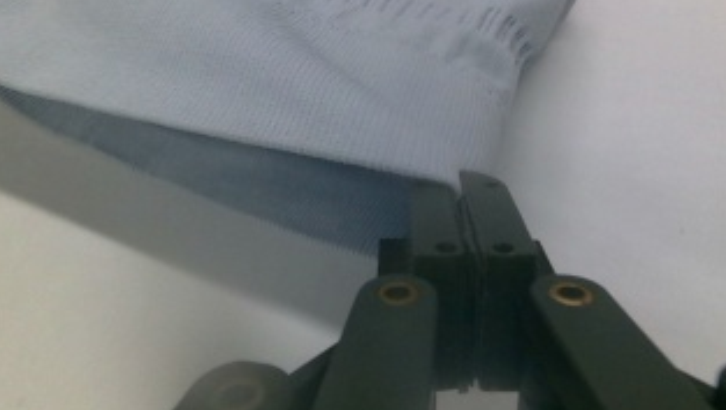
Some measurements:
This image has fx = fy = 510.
What is the true 3D distance from the spot at pixel x=518, y=311 to the spot at pixel x=601, y=251? Answer in centimeters. Round it.
Around 9 cm

the camera and the spot at pixel x=641, y=72 more than 9 cm apart? Return a boolean.
True

What distance separates the spot at pixel x=694, y=274 from the camera? Answer in centimeters. Round it.
Around 14 cm

I'm trying to tell which is farther from the camera, the spot at pixel x=400, y=325 or the spot at pixel x=601, y=251.
The spot at pixel x=601, y=251

Tell me how far into the scene the spot at pixel x=518, y=311 sits, measured from the camera. Answer in centimeters. Round it.
Around 8 cm

